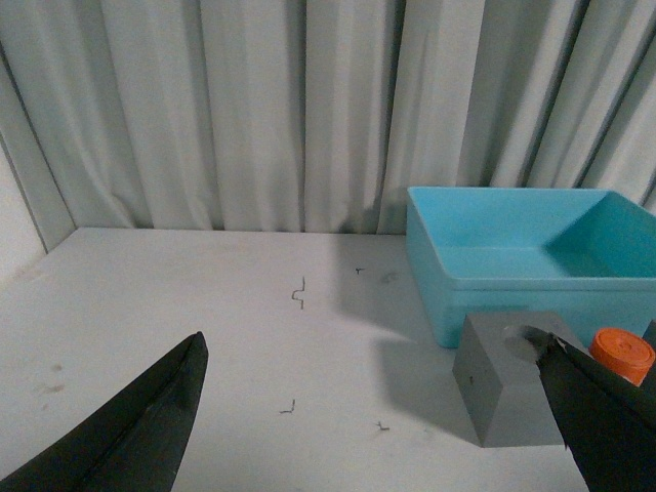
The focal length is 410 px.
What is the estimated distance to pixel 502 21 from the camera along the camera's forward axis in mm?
514

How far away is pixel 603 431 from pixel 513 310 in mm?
378

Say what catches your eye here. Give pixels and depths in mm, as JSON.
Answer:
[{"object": "round-hole cube", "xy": [509, 384], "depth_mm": 318}]

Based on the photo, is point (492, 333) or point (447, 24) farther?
point (447, 24)

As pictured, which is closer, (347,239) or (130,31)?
(130,31)

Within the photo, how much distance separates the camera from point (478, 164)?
0.63 metres

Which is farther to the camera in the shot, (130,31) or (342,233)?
(342,233)

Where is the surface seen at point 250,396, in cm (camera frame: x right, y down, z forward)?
(-7.7, 14.3, 40.6)

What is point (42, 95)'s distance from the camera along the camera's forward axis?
55.1 cm

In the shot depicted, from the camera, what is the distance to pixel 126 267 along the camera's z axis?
0.59m

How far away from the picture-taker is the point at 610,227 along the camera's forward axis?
607 mm

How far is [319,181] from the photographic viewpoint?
24.75 inches

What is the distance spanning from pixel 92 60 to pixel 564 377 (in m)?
0.64

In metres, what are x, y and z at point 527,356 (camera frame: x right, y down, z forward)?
(0.174, 0.090, 0.354)

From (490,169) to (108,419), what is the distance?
2.112 feet

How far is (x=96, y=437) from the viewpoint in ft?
0.22

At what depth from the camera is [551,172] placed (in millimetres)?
615

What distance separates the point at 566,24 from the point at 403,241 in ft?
1.18
